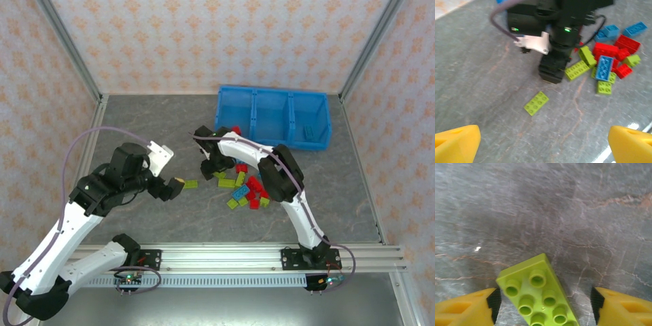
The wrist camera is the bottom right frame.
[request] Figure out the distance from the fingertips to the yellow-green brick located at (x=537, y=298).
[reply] 0.5 in
